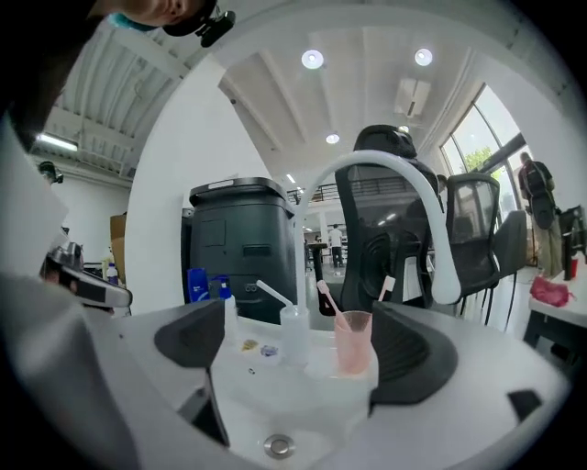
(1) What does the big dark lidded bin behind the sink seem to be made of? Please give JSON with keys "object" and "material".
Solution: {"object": "dark lidded bin", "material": "plastic"}
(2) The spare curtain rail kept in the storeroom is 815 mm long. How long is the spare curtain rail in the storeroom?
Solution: 815 mm
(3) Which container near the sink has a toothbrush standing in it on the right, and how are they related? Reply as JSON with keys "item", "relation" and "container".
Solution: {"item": "toothbrush", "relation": "in", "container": "pink cup"}
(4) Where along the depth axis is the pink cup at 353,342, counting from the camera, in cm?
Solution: 19
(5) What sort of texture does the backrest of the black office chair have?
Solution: See-through mesh
